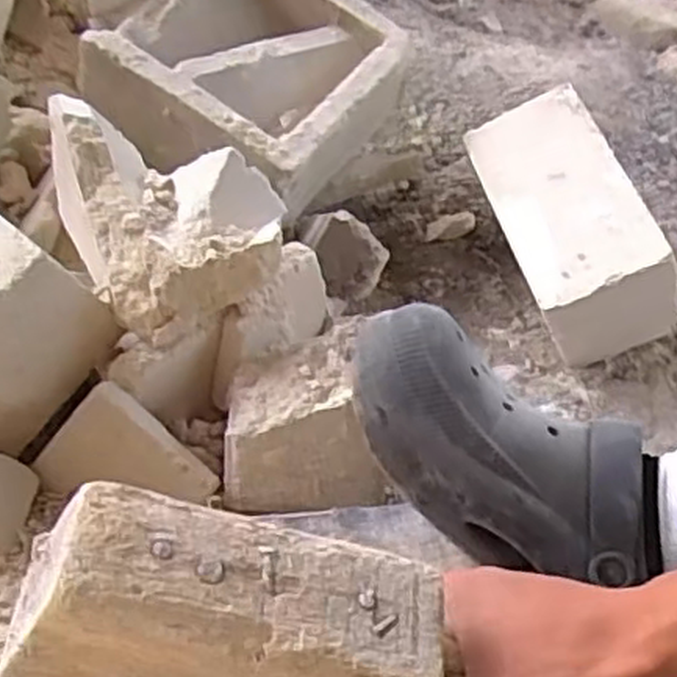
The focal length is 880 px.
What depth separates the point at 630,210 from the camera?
65.4 cm

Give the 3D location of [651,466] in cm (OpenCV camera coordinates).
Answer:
(16.9, 6.9, 47.3)

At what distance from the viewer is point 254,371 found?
0.578 m

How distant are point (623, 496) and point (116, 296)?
329 millimetres

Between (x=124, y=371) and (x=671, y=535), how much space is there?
33.6 centimetres

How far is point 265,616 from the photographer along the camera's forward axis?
0.287m

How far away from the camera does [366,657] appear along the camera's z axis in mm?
295

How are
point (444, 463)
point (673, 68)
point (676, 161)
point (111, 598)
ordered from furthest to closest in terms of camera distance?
point (673, 68)
point (676, 161)
point (444, 463)
point (111, 598)

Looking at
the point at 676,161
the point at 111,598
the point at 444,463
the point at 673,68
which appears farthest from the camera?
the point at 673,68

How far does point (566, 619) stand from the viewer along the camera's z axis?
0.339 m

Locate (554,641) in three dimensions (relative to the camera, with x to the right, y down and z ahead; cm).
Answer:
(8.3, 11.6, 33.3)

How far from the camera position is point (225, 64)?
2.249ft

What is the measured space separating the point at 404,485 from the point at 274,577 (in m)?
0.176

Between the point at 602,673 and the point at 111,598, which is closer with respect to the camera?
the point at 111,598

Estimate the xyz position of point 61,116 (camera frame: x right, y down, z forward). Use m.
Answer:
(-0.181, -0.145, 0.579)

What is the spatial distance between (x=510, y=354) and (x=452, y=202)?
17.8 cm

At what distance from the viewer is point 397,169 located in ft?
2.605

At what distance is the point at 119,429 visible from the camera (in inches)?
21.06

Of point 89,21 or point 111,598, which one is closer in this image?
point 111,598

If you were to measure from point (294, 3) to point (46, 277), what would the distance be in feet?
1.255

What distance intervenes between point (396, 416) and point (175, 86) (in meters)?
0.344

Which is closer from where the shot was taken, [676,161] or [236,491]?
[236,491]

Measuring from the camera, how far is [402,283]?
0.747 meters
